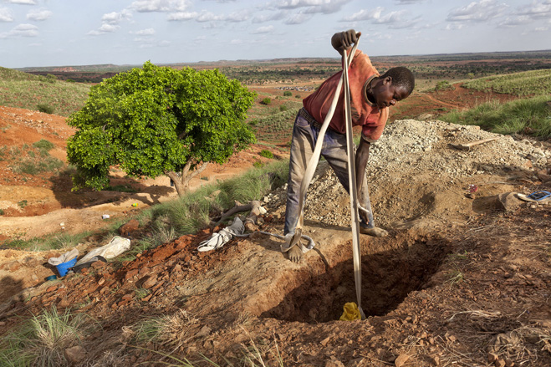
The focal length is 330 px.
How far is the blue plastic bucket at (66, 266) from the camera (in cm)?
450.8
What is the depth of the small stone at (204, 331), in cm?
220.7
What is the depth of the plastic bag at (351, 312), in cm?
272.7
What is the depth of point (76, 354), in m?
2.221
